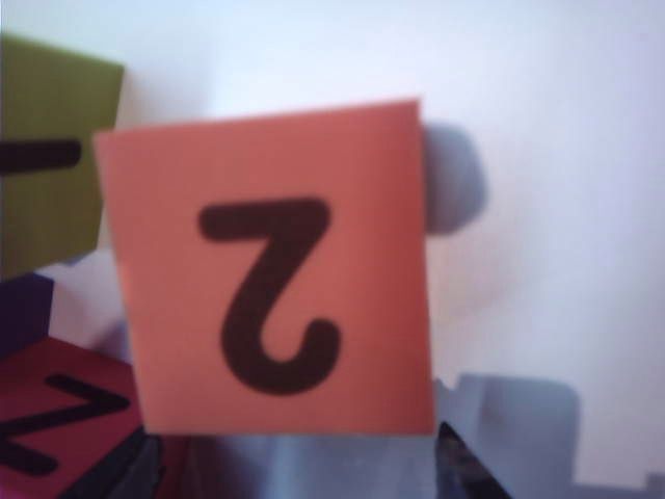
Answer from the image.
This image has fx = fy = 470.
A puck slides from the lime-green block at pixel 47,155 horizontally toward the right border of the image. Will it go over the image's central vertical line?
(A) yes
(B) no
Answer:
A
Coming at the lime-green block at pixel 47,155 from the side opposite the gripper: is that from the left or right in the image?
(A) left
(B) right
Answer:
A
